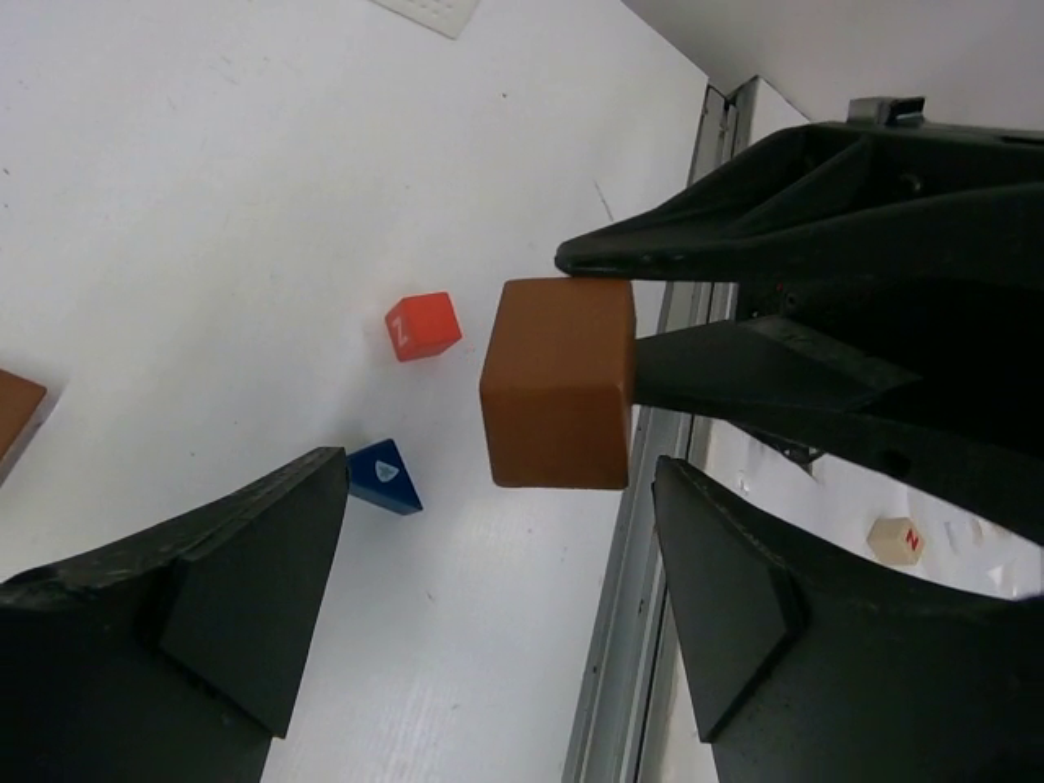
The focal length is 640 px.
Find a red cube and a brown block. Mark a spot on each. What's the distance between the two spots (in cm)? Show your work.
Red cube: at (421, 325), depth ≈ 35.4 cm
Brown block: at (557, 384), depth ≈ 12.9 cm
Offset in the image plane ≈ 7.3 cm
Depth offset = 35.4 − 12.9 = 22.5 cm
Straight-line distance = √(offset in the image plane² + depth offset²) = √(7.3² + 22.5²) = 23.7 cm
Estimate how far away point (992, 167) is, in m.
0.129
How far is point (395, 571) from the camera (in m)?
0.340
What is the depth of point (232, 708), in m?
0.094
